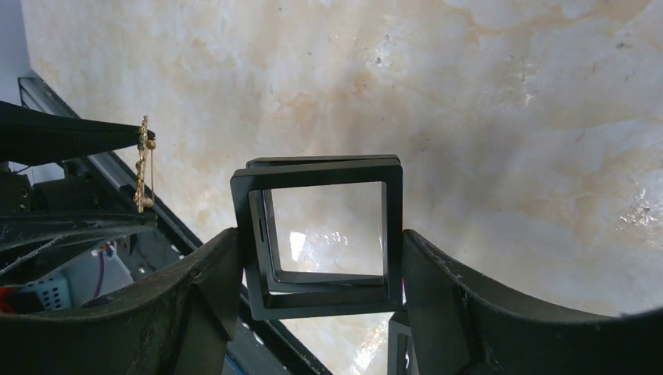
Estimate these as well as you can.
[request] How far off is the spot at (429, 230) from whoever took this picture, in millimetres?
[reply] 184
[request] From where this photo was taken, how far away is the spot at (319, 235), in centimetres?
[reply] 23.5
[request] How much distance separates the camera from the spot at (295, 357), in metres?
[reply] 0.292
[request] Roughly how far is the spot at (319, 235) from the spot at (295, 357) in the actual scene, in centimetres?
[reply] 12.9
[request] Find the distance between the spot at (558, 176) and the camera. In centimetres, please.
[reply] 14.2
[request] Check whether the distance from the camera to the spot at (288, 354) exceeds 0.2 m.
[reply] yes
